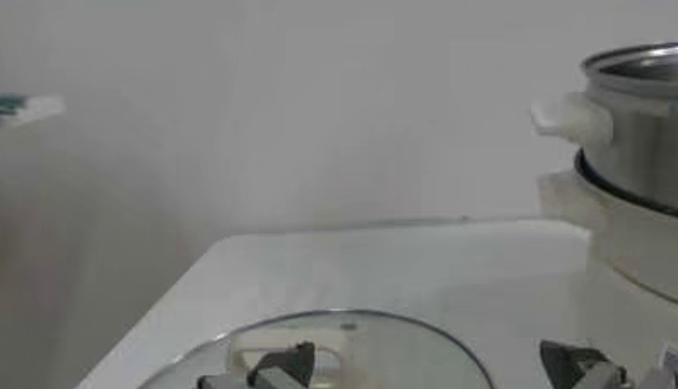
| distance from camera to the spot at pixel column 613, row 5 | 60.4 cm |
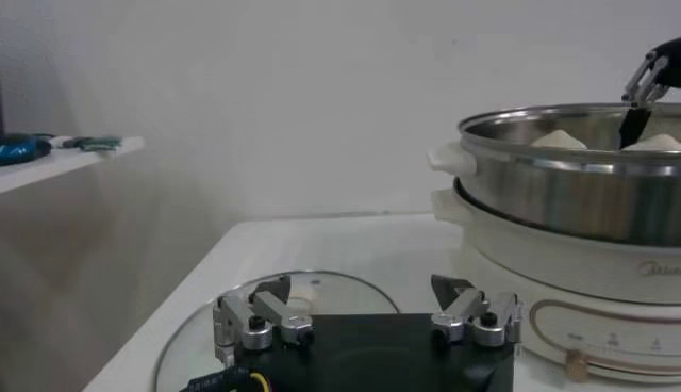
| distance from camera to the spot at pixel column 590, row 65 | 60.6 cm |
